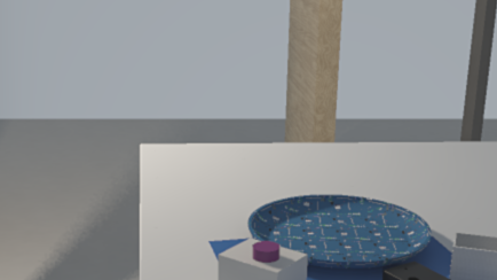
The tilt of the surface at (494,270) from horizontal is 90 degrees.
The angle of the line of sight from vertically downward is 75 degrees.
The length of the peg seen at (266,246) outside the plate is 0.6 inches.
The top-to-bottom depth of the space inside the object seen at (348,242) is 0.8 inches.
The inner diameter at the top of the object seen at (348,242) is 10.3 inches.
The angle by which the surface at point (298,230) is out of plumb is 90 degrees.
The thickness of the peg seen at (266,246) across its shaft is 1.3 inches.
